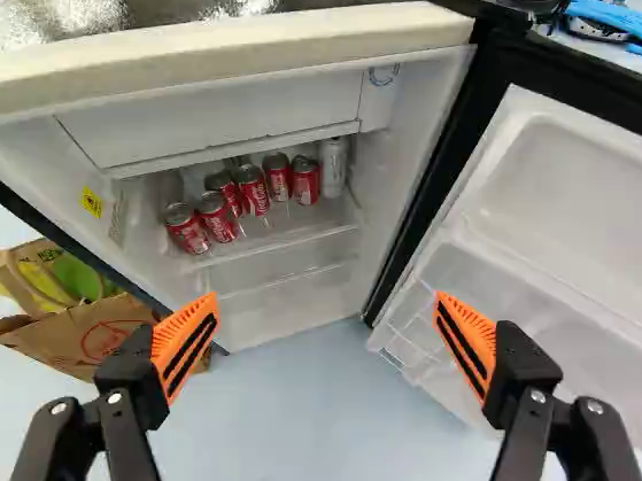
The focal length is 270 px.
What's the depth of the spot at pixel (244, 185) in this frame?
533mm
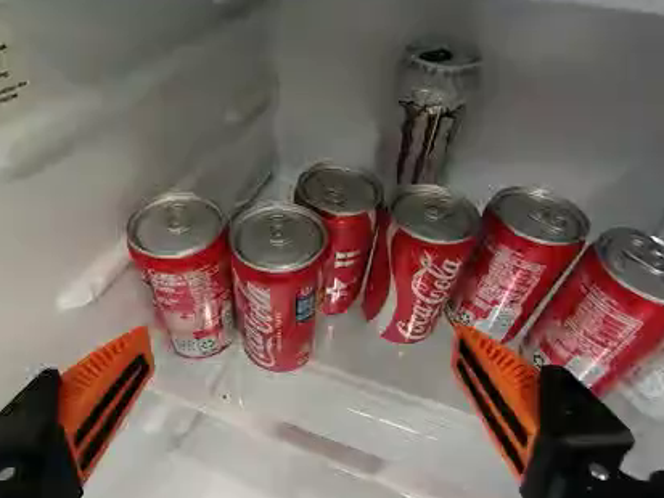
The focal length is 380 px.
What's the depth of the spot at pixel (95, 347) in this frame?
216mm
